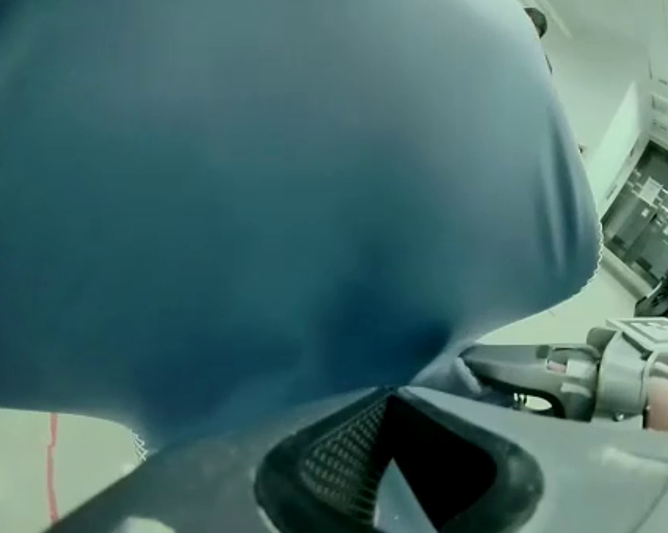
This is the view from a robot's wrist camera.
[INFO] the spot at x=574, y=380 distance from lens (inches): 3.7
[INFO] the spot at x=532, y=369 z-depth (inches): 4.5
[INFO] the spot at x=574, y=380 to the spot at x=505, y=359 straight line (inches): 2.0
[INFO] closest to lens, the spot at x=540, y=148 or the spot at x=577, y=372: spot at x=577, y=372
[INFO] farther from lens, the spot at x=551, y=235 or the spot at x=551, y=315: spot at x=551, y=315
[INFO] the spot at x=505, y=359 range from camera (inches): 5.2
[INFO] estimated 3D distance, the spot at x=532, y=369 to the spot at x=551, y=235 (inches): 4.4
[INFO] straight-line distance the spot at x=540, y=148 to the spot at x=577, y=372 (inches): 6.3
